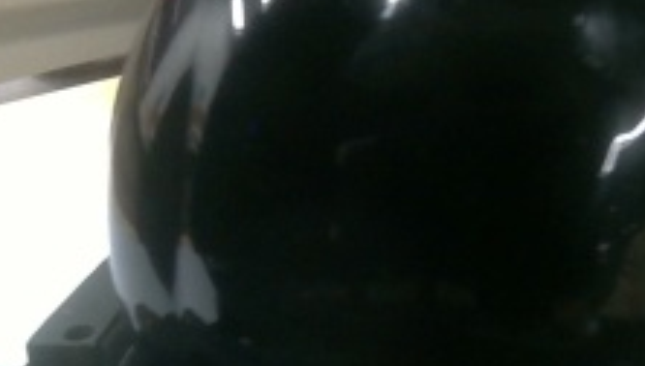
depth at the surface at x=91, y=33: 166.1 centimetres
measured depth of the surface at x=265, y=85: 5.7 centimetres
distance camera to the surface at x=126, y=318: 7.8 centimetres
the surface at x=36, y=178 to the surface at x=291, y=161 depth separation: 29.2 centimetres
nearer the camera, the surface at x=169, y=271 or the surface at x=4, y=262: the surface at x=169, y=271
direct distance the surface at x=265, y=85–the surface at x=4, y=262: 27.0 centimetres
